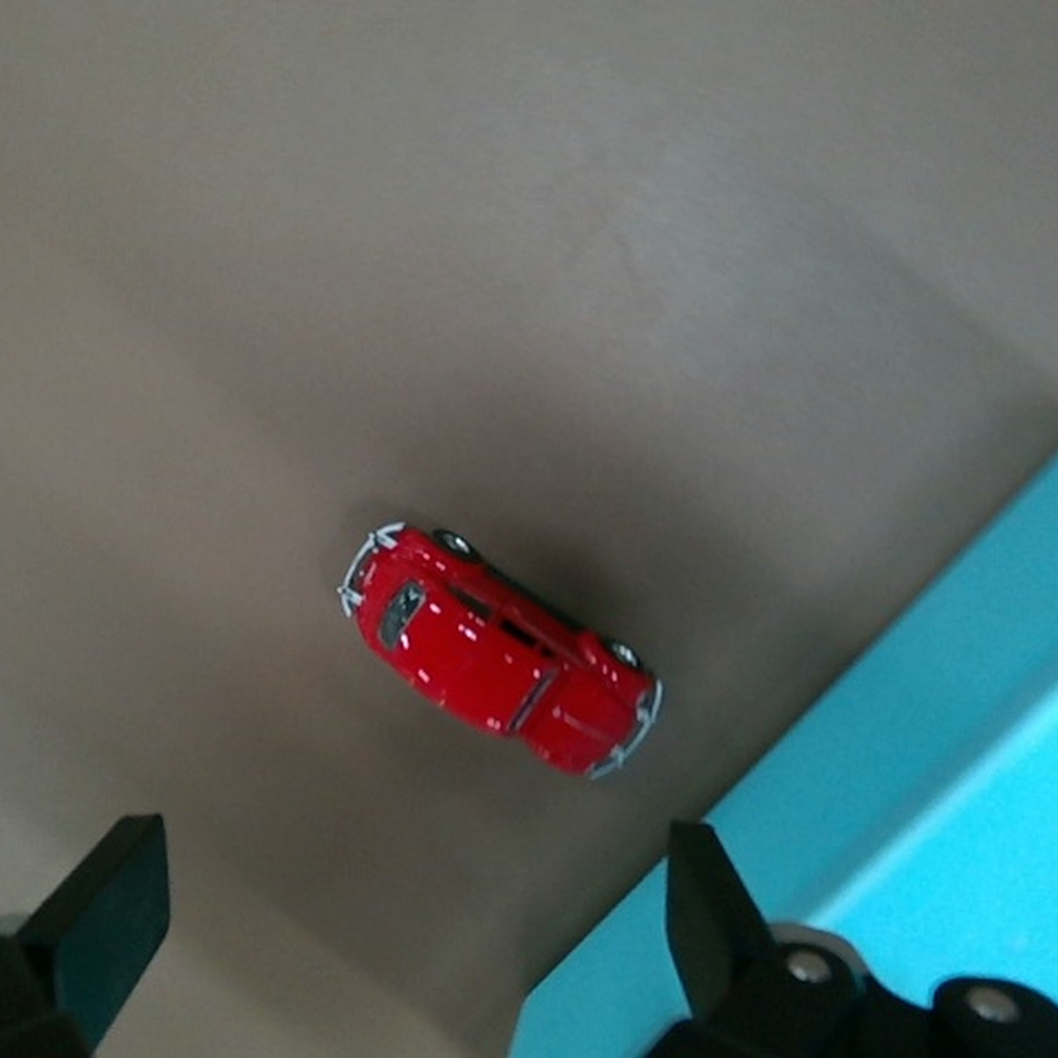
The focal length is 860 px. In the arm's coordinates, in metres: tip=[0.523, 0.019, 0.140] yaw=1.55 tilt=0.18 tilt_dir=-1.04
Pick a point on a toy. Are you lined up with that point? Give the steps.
Toy: pixel (501, 651)
Where the gripper would land: (492, 661)
Error right in the image ≈ 0.003 m
Error up in the image ≈ 0.003 m
Image right, in the arm's axes = (cos(yaw), sin(yaw)) = (cos(1.55), sin(1.55)) = (0.021, 1.000)
Image up, in the arm's axes = (-sin(yaw), cos(yaw)) = (-1.000, 0.021)
Move = error right * image right + error up * image up = 0.003 * (0.021, 1.000) + 0.003 * (-1.000, 0.021) = (-0.003, 0.003) m
New position = tip + move = (0.523, 0.019) + (-0.003, 0.003) = (0.520, 0.022) m
Distance to move = sqrt((-0.003)^2 + 0.003^2) = 0.004 m
Lined up (within 0.02 m)? 0.004 < 0.02, so yes
